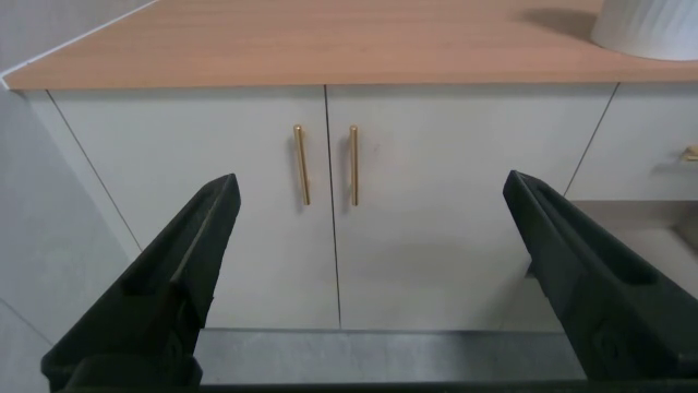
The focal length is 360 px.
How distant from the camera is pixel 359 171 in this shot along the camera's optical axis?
607mm

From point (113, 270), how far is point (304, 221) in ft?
1.30

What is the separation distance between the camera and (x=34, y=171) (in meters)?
0.53

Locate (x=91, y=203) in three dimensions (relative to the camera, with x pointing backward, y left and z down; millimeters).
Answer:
(-645, 467, 4)

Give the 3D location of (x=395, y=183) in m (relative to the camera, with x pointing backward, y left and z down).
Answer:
(-0.626, -0.081, -0.030)

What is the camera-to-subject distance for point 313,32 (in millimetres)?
628

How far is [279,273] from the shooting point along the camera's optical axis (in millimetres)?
795

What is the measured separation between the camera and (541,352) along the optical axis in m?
1.02

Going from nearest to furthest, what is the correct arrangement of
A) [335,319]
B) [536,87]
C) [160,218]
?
[536,87], [160,218], [335,319]

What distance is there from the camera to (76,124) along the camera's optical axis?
54.2 cm

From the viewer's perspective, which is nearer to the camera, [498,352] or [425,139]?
[425,139]

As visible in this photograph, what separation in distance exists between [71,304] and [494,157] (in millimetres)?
757

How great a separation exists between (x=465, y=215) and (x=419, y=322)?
39.4 cm

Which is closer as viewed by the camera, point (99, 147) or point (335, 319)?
point (99, 147)

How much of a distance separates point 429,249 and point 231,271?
1.406 ft

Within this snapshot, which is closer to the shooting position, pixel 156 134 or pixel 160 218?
pixel 156 134

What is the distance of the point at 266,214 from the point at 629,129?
2.020ft

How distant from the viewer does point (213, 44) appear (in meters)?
0.58

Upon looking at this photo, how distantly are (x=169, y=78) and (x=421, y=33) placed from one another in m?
0.41

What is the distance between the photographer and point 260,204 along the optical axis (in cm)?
65.5

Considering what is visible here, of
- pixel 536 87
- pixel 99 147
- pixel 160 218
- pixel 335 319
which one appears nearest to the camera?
pixel 536 87

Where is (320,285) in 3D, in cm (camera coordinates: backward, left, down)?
(-83.2, 6.6, 19.5)

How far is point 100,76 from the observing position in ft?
1.59
